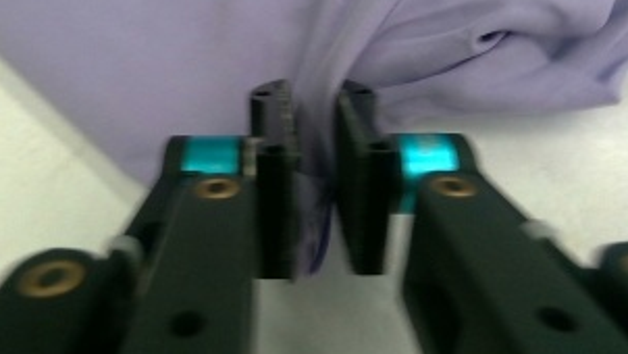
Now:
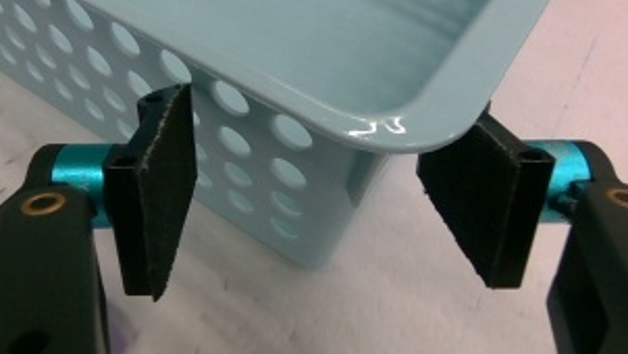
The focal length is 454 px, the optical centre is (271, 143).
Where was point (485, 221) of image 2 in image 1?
on the gripper
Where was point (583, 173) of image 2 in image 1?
on the gripper
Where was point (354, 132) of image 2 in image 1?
moved
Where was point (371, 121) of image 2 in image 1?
moved
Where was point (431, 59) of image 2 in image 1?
out of view
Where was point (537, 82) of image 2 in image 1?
out of view
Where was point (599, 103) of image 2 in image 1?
out of view
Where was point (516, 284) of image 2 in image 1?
on the gripper
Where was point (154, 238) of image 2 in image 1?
on the gripper
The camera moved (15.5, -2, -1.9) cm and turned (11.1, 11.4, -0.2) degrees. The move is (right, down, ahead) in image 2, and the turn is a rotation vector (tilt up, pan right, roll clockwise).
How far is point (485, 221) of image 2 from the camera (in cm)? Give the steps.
Same point in image 1: it moves with the camera, so can't triangulate
Depth ≈ 8.2 cm
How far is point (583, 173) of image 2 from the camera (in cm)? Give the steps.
Same point in image 1: it moves with the camera, so can't triangulate
Depth ≈ 7.8 cm
